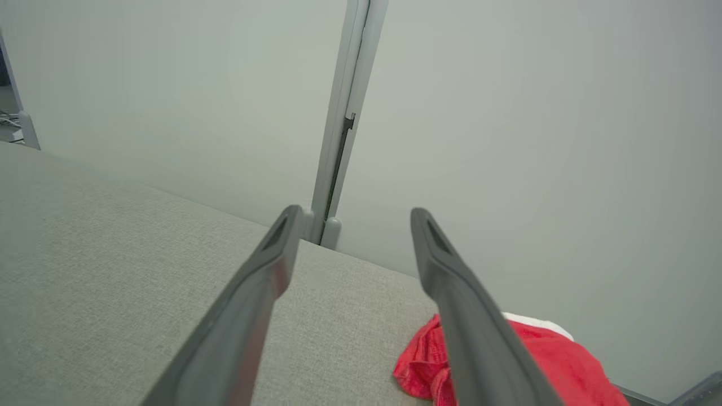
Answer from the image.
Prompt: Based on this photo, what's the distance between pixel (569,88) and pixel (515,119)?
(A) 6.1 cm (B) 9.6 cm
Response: B

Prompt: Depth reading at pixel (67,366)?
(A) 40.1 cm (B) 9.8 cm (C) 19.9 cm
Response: C

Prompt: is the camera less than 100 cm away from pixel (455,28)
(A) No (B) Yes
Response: B

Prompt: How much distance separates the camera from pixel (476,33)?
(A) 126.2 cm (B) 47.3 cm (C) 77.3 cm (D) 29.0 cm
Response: B

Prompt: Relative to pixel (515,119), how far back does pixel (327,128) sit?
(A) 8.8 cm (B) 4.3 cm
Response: A

